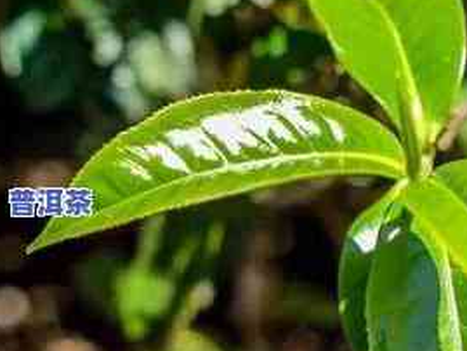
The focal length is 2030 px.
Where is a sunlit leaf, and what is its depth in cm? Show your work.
Position in the image: (223, 157)
Opposite edges: (32, 244), (379, 125)
Size in the image = √((379 - 32)² + (244 - 125)²) = 367 px
Real size ≈ 7.9 cm
Distance from the camera = focal length × real size / size in the image = 2030 × 7.9 / 367 = 43.7 cm
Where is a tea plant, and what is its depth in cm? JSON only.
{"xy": [420, 237], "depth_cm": 45.5}
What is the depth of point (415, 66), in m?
0.488
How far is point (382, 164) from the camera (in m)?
0.459
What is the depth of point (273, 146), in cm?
44.1
